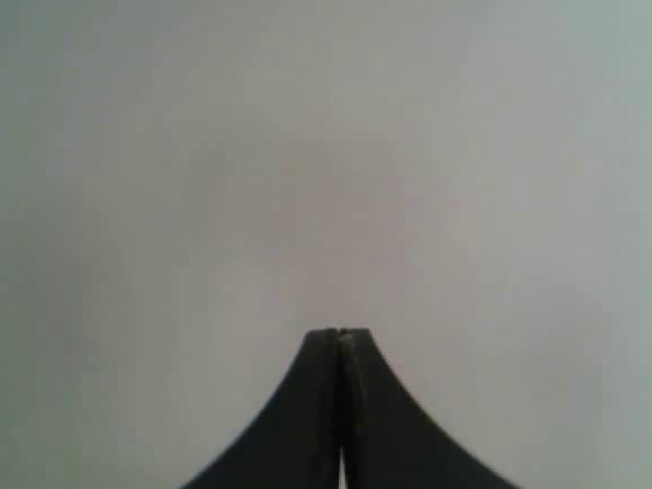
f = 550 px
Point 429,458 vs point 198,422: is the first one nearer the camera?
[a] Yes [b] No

a

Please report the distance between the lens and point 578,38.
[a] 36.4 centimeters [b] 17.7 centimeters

a

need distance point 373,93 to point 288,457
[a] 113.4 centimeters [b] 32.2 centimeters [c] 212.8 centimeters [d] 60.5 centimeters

b

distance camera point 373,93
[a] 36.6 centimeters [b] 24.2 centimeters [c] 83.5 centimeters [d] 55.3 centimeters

a

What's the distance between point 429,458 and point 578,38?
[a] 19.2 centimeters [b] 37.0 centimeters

b

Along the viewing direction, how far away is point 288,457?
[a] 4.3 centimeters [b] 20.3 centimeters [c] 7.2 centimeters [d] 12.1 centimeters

c

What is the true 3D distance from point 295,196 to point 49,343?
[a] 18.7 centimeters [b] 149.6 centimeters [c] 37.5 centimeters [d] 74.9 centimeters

a

